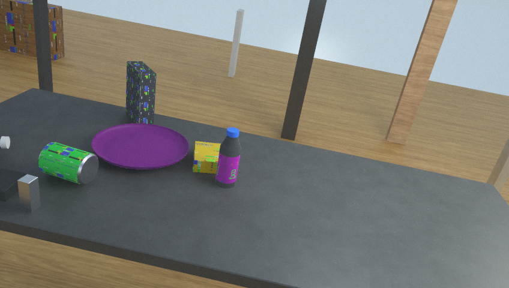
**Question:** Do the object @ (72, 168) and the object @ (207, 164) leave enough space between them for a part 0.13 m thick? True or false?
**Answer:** true

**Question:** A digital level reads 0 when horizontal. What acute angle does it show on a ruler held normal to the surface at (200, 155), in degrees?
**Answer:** 90

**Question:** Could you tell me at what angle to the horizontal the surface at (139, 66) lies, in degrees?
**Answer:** 0

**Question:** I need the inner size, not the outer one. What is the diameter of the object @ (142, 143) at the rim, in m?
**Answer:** 0.25

